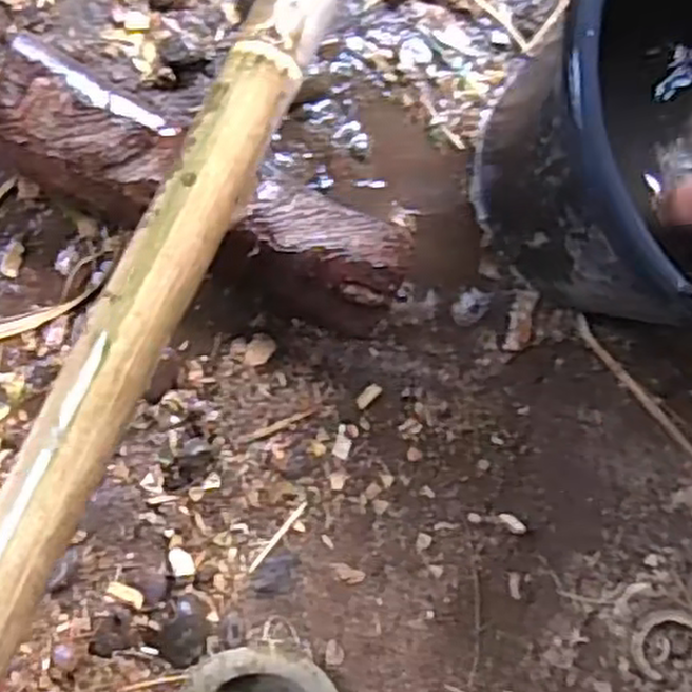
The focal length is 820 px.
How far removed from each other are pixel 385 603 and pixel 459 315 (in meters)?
0.205

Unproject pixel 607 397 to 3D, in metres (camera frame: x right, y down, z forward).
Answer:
(0.183, 0.038, 0.634)

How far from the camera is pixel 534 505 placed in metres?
0.611

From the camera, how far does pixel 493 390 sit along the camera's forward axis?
60.6cm

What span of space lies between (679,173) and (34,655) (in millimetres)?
492

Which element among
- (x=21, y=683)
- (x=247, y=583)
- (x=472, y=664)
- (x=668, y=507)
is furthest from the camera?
(x=668, y=507)

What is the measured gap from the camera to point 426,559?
579 mm

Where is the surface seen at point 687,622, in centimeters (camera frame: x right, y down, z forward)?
(24.0, 20.1, 63.6)

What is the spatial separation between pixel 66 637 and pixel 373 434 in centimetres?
24.3

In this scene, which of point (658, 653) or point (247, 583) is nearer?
point (247, 583)

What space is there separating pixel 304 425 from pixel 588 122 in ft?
0.828

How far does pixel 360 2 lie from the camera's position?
586 millimetres

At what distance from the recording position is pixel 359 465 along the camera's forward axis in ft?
1.863

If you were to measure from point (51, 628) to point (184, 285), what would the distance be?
23.3 centimetres

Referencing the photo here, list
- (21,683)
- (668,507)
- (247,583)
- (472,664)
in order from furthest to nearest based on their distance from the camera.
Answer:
(668,507), (472,664), (247,583), (21,683)

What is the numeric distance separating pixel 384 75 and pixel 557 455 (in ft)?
0.966

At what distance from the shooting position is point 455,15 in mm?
610

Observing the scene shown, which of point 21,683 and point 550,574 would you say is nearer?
point 21,683

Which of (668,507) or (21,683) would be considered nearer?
(21,683)

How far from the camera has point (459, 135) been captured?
0.609m

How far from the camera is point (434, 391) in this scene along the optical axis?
0.592 m

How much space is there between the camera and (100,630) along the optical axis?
0.489m

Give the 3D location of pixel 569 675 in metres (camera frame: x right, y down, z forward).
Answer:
(0.155, 0.237, 0.615)
